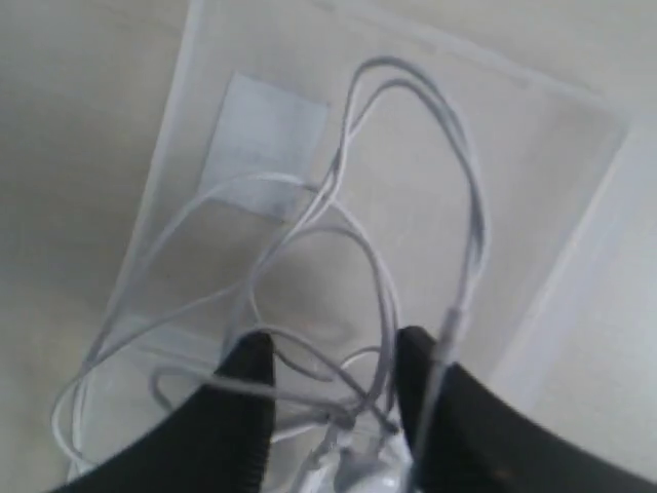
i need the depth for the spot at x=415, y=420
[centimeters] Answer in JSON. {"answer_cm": 10.5}
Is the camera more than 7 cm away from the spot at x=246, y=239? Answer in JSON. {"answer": true}
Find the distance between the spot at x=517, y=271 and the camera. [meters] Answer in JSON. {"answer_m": 0.144}
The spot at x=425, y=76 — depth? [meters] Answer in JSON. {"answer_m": 0.128}
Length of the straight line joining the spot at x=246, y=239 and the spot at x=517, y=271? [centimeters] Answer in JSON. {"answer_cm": 7.7}
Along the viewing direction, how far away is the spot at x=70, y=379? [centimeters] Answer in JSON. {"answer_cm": 14.9}
